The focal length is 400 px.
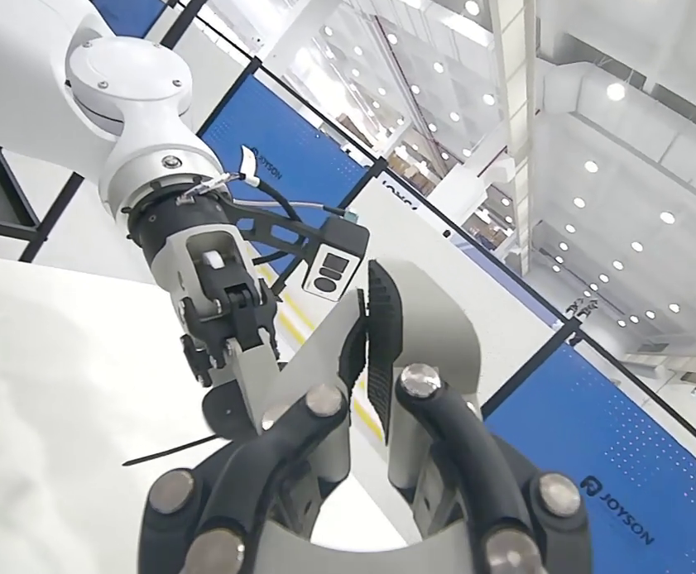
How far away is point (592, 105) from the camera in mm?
4565

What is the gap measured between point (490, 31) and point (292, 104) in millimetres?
3692

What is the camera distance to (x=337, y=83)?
618.5 cm

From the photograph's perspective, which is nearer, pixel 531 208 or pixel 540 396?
pixel 540 396

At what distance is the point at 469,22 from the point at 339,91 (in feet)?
7.71

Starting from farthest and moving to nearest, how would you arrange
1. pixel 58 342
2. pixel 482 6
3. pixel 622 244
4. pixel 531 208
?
pixel 531 208, pixel 622 244, pixel 482 6, pixel 58 342

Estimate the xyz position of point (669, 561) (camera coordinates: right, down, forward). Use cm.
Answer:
(128.5, 111.1, 152.8)

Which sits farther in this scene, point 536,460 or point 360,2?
point 360,2

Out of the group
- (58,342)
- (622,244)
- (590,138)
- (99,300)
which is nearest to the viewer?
(58,342)

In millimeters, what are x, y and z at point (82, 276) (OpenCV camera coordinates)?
(-335, -12, 540)

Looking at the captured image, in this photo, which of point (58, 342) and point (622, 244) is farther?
point (622, 244)

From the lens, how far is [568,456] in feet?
5.56

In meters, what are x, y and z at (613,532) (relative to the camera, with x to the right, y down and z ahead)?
(1.088, 1.019, 1.613)

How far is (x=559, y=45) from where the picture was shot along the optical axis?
14.234 ft

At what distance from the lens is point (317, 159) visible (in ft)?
6.55

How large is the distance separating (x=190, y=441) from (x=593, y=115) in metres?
5.77

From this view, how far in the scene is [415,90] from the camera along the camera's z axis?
20.682 feet

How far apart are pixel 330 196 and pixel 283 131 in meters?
0.41

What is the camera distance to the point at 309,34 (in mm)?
5120

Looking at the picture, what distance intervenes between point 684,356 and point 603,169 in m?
3.67

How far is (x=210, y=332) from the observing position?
26.0cm

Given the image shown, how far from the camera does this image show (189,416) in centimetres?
48.7

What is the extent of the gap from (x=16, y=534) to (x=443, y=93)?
263.74 inches
